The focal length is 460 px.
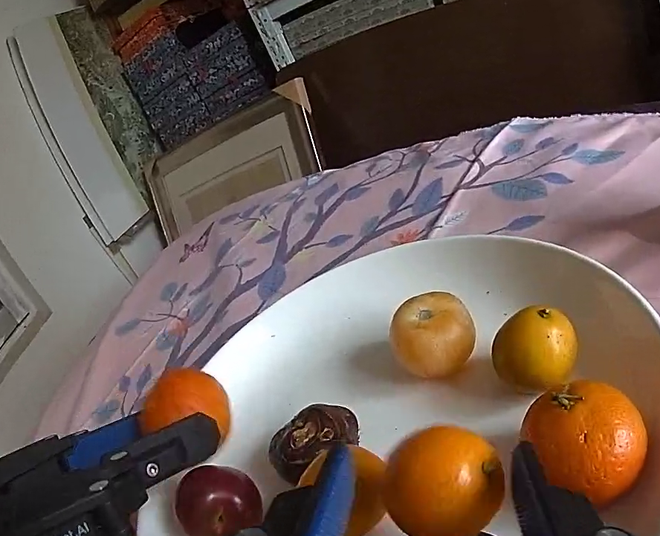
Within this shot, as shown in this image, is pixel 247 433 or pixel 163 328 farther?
pixel 163 328

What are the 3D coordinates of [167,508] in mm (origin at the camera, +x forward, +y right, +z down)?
(203, -90, 117)

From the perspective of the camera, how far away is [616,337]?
16.4 cm

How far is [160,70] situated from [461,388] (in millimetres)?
1535

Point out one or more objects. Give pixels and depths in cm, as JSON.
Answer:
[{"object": "smaller orange", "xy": [444, 486], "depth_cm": 10.5}, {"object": "stemmed orange", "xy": [586, 441], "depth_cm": 11.5}]

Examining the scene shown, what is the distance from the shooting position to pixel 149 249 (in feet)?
5.029

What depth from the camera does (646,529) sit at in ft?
0.300

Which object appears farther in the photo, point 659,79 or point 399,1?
point 399,1

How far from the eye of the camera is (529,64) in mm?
876

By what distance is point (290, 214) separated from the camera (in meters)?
0.510

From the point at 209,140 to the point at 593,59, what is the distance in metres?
1.044

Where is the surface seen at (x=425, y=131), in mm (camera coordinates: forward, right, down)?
(1070, 219, -336)

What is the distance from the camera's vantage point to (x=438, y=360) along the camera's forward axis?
0.663ft

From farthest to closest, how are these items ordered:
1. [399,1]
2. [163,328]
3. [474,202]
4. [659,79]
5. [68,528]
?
[399,1] → [659,79] → [163,328] → [474,202] → [68,528]

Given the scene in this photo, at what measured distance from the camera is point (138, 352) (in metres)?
0.436

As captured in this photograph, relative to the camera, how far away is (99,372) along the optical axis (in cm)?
43.7

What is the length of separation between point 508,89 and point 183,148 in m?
0.963

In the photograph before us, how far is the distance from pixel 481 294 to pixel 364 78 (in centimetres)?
95.9
